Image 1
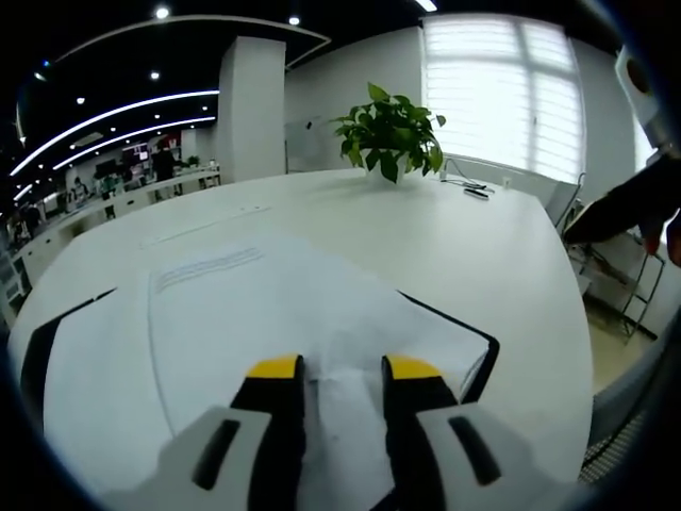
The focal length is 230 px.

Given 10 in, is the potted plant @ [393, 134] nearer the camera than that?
no
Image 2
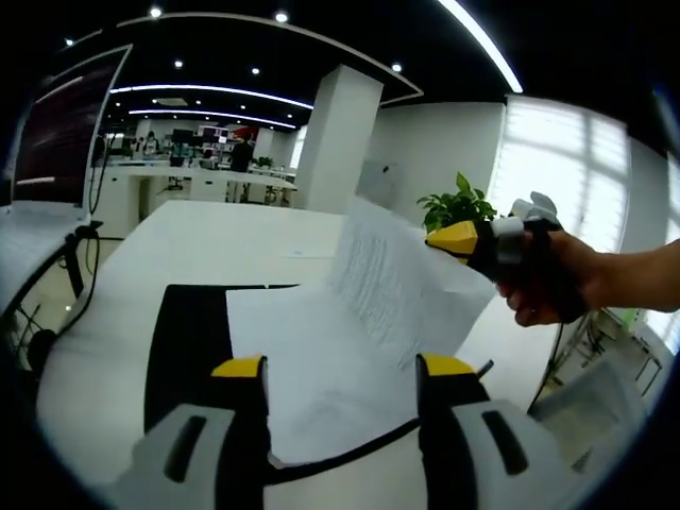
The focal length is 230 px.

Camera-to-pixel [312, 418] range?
approx. 6.8 in
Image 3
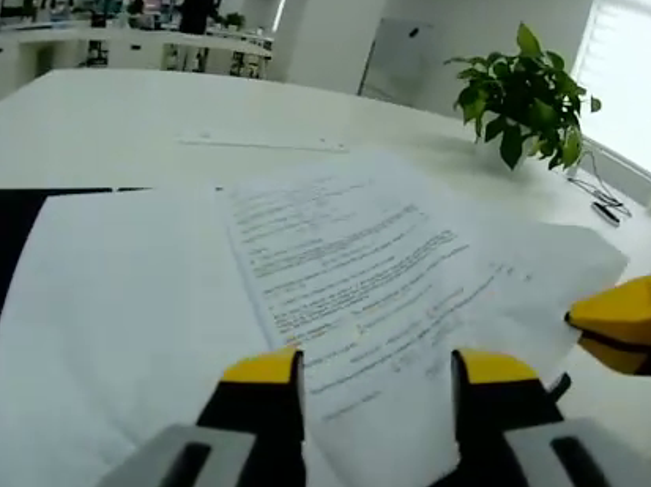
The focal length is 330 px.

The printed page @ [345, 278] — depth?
approx. 9.7 in
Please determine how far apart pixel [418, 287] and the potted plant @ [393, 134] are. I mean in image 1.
approx. 19.9 in
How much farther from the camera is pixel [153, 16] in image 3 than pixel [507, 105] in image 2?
49.0 in
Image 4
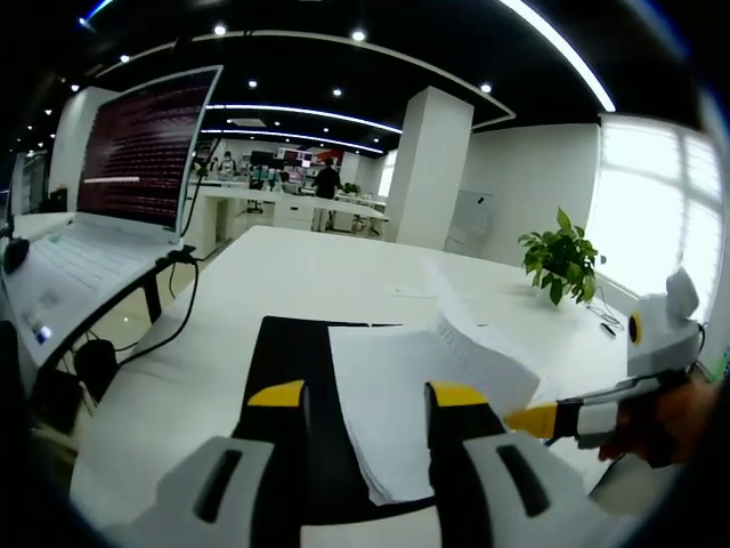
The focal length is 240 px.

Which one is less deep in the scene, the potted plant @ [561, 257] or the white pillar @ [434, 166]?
the potted plant
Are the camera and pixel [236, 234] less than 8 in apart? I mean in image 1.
no
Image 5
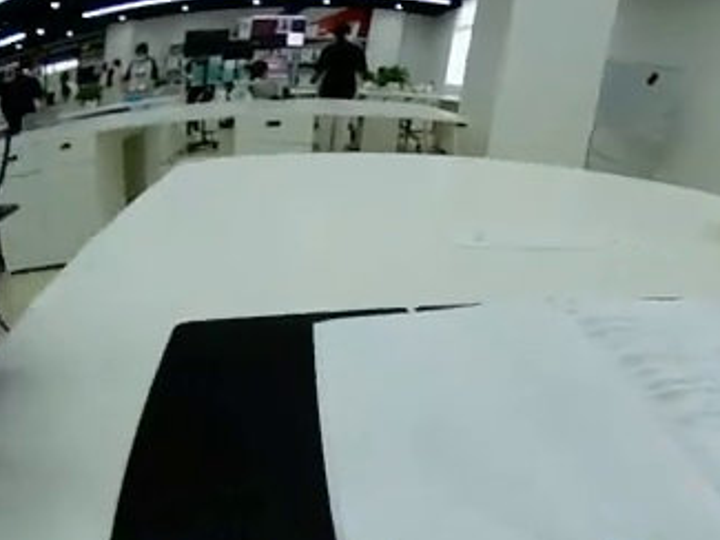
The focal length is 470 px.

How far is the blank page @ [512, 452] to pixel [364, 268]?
approx. 10.0 in
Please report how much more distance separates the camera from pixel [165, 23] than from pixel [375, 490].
approx. 238.2 in
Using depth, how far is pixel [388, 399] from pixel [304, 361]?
approx. 2.7 in
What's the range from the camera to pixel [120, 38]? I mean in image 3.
approx. 60.8 in
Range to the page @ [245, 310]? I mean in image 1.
approx. 6.1 in
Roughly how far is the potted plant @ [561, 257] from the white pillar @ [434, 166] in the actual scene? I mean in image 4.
approx. 94.2 in
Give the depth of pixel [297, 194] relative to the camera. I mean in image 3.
approx. 13.2 in
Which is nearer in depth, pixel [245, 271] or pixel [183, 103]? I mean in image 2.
pixel [245, 271]
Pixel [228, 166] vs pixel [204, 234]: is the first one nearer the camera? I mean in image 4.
no
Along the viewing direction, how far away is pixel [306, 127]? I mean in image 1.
approx. 114.6 in
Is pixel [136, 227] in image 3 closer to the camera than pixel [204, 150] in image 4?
yes
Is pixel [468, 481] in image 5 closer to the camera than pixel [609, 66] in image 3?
yes
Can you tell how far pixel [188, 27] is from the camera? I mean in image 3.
approx. 132.1 in
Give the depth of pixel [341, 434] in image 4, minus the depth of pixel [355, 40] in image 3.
-92.3 in
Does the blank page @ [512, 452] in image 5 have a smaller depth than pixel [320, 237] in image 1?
yes
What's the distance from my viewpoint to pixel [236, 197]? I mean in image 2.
approx. 169.1 in
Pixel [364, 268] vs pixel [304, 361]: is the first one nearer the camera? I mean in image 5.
no
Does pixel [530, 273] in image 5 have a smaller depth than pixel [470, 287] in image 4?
yes
